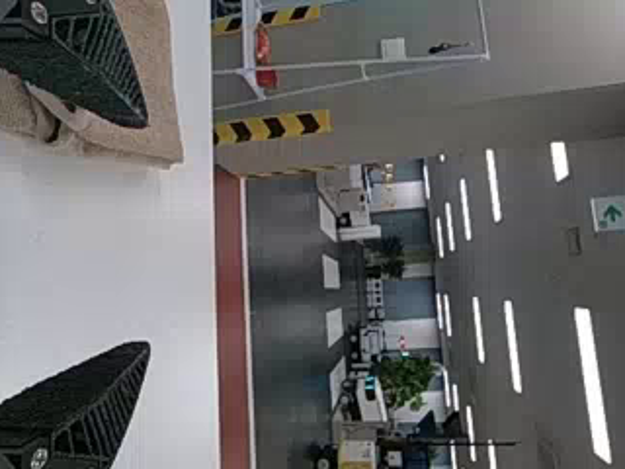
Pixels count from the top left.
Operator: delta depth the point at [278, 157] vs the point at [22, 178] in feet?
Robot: Just about 7.9 ft.
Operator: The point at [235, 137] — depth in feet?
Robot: Roughly 7.7 ft.
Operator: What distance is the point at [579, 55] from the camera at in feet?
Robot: The depth is 6.6 ft.
